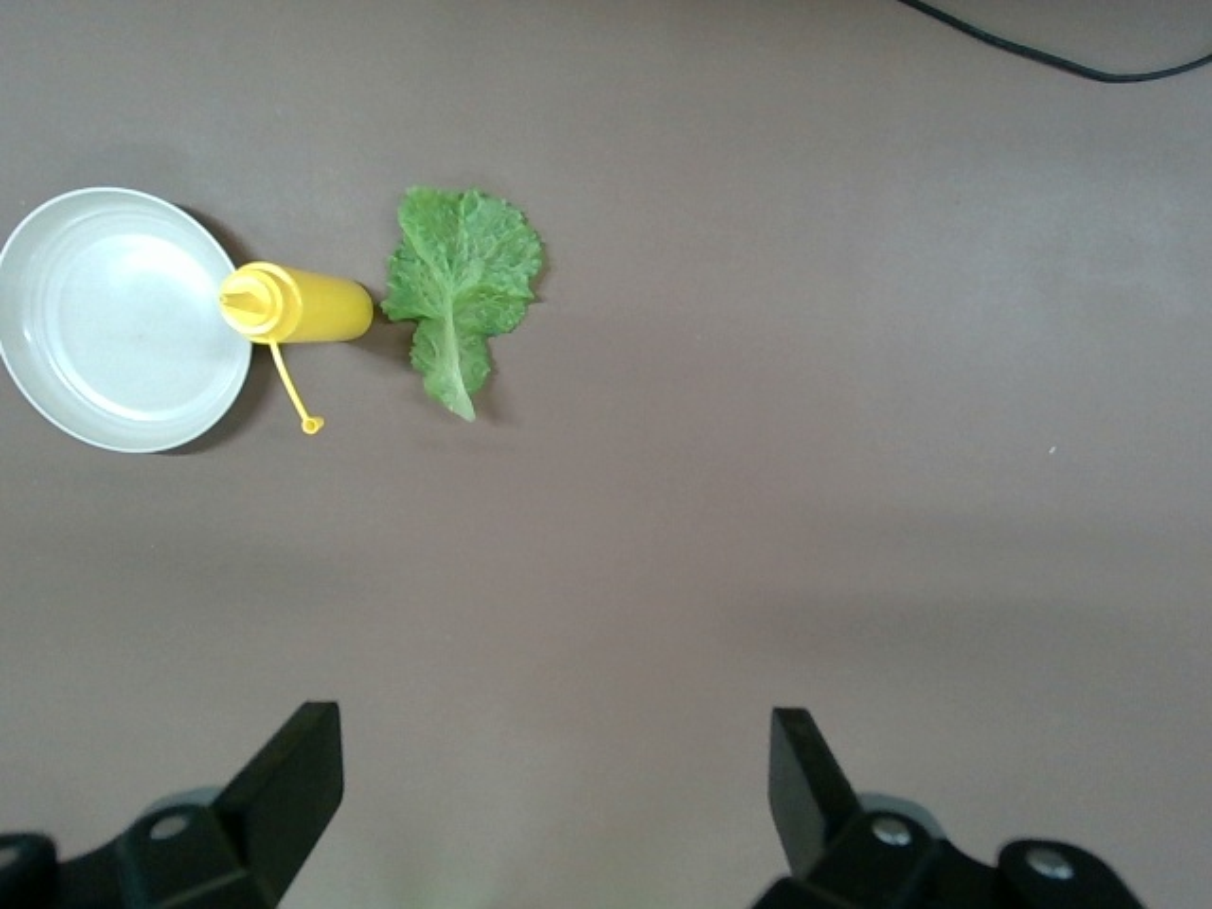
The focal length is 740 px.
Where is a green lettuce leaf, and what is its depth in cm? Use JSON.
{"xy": [464, 264], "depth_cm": 54.6}
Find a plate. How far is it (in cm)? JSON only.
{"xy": [120, 345], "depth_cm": 57.4}
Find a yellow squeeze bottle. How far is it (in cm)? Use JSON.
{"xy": [275, 303], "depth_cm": 42.4}
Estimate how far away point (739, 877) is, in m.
0.65
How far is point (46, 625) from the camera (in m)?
0.62
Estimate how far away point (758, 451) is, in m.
0.58
